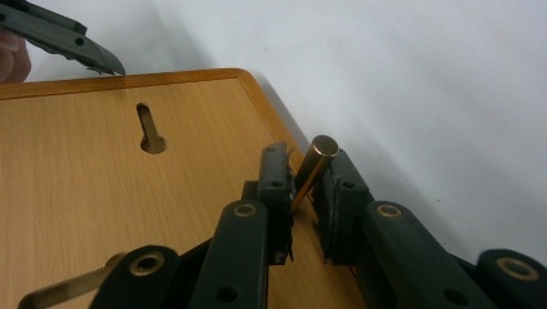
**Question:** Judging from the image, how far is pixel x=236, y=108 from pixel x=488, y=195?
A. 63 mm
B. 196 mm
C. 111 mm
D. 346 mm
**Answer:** C. 111 mm

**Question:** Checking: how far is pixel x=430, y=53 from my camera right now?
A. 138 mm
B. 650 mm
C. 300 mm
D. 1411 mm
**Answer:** A. 138 mm

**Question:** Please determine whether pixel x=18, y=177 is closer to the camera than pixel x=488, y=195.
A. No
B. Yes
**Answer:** B. Yes

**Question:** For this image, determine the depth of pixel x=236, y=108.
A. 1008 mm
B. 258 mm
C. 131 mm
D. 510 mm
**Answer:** C. 131 mm

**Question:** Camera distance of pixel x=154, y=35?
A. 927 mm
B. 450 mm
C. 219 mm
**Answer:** C. 219 mm

